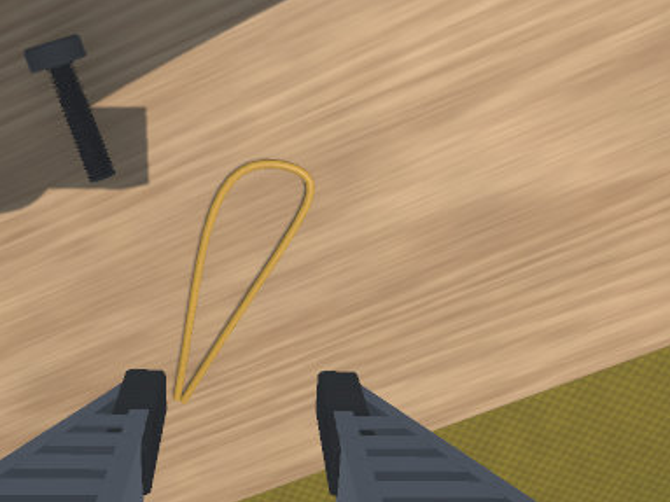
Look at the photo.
(1) Estimate the distance from the camera to the bolt at (72,100).
Solution: 33.7 cm.
(2) Estimate the distance from the camera to the point at (490,198).
Solution: 41.3 cm.
(3) Estimate the distance from the camera to the point at (539,256).
Solution: 43.1 cm.
(4) Estimate the distance from the camera to the point at (576,170).
Solution: 41.3 cm.
(5) Estimate the distance from the camera to the point at (348,271).
Solution: 41.8 cm.
(6) Estimate the distance from the camera to the point at (597,97).
Solution: 39.9 cm.
(7) The point at (597,97) and the bolt at (72,100): distance?
Solution: 29.3 cm.
